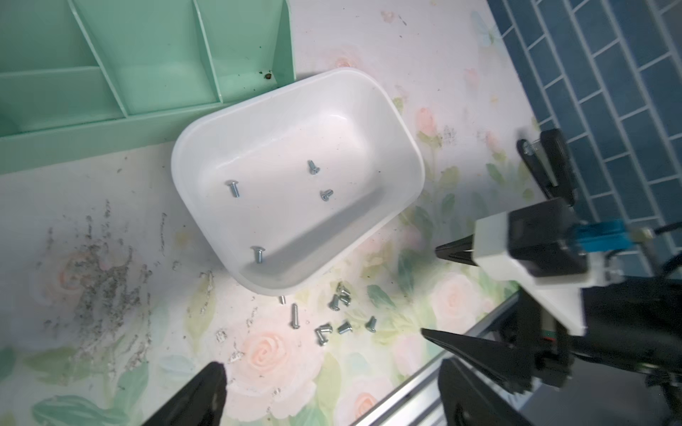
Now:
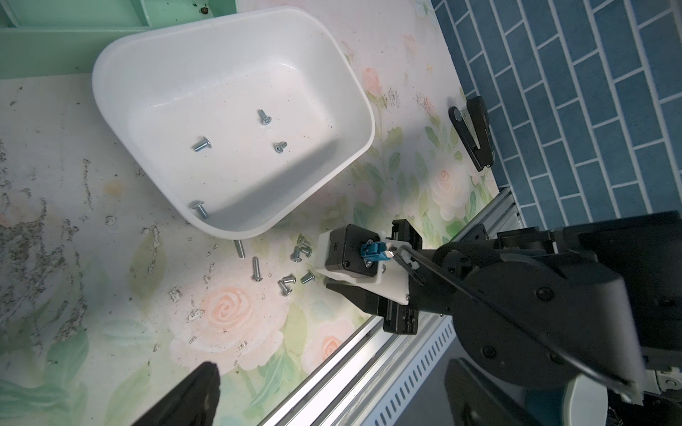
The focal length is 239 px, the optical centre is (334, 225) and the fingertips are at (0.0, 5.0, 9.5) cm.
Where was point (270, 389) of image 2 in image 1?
out of view
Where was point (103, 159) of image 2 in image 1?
[176, 213]
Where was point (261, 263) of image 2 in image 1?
[300, 310]
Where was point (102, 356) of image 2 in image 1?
[158, 387]
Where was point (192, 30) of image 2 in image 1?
[254, 104]
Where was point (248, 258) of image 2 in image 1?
[287, 304]
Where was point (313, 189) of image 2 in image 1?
[357, 242]
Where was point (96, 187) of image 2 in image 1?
[169, 237]
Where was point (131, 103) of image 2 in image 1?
[200, 166]
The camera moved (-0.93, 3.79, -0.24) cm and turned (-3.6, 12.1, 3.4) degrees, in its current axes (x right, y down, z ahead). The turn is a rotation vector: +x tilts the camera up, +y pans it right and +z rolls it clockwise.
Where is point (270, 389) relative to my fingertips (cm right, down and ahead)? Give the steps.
Match in image 1: out of view, so can't triangulate
Estimated depth ~ 25.1 cm
Right of the camera ~ -6.7 cm
Down from the camera ~ 16.2 cm
Offset = (right, down, depth) - fingertips = (-6.7, 16.2, 25.1) - (0.0, 5.0, 9.5) = (-6.7, 11.2, 15.6) cm
Is that point where the fingertips would close? no
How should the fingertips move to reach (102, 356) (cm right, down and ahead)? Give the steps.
Match in image 1: (158, 387)
Lens distortion: small
Without the rotation = (158, 387) rotated by (3.6, -12.1, -3.4) degrees = (88, 408)
Shift in y = 408 - 356 = 52 px
Pixels from centre = 408 - 225 = 183 px
Depth = (focal length * move down - pixels from centre * move ahead) / shift = (239 * 3.79 - 183 * (-0.24)) / 52 = (905.81 - (-43.92)) / 52 = 949.73 / 52 = 18.3 cm
Right of the camera ~ -17.8 cm
Down from the camera ~ 9.4 cm
Offset = (right, down, depth) - fingertips = (-17.8, 9.4, 18.3) - (0.0, 5.0, 9.5) = (-17.8, 4.4, 8.8) cm
Is that point where the fingertips would close? no
